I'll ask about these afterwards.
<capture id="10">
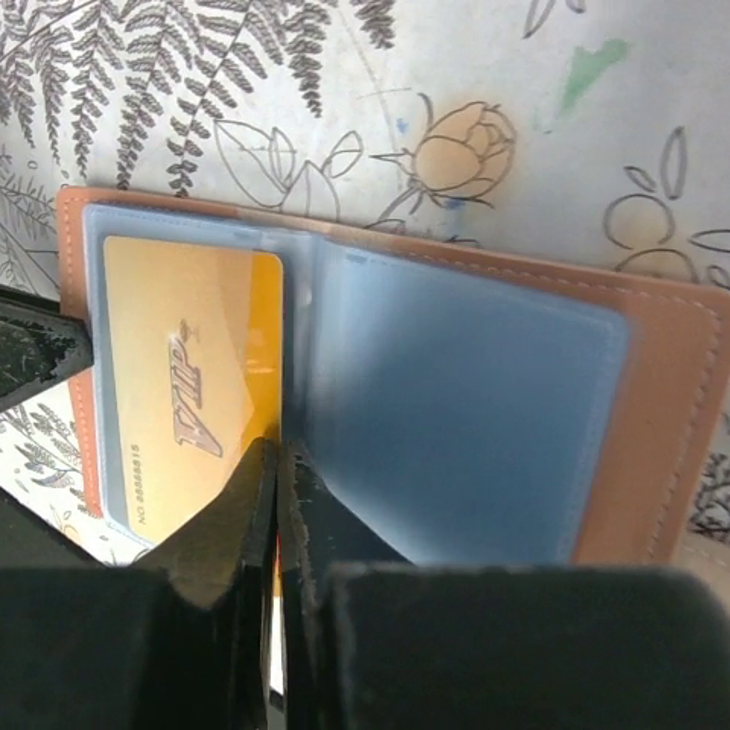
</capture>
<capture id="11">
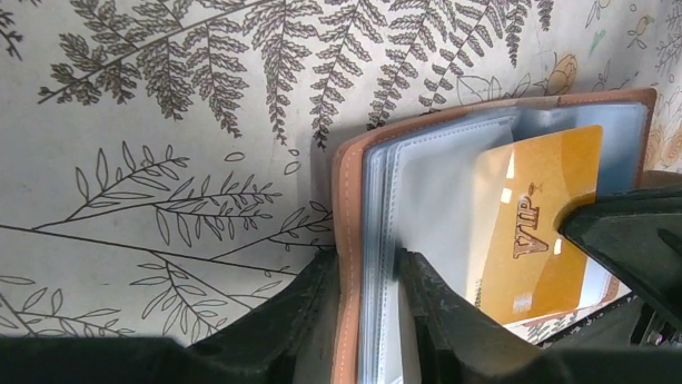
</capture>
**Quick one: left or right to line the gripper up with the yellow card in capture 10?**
Left.

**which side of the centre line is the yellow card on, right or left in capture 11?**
Right.

